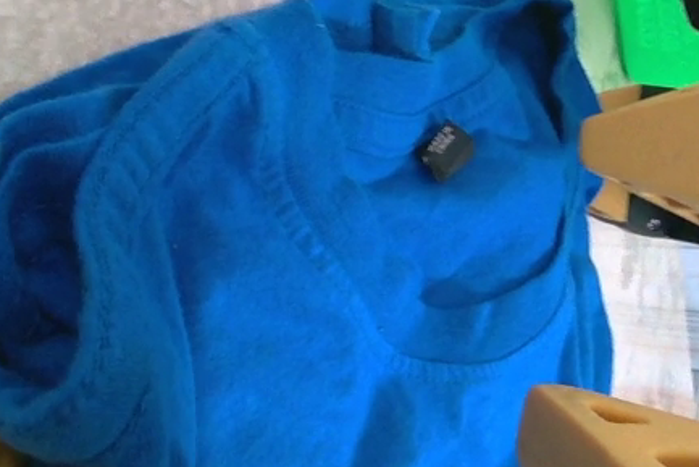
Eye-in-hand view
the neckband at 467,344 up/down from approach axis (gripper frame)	down: 38 mm
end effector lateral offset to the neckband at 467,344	right: 52 mm
